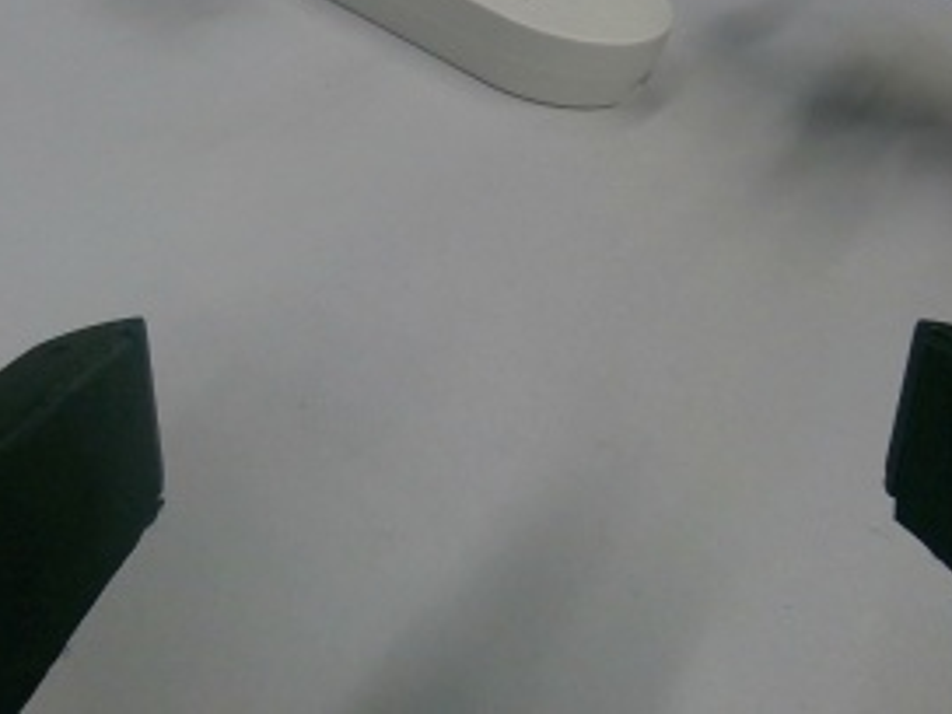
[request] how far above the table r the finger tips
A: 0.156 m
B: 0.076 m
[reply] B
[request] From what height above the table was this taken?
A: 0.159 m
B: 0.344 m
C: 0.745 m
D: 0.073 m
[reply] A
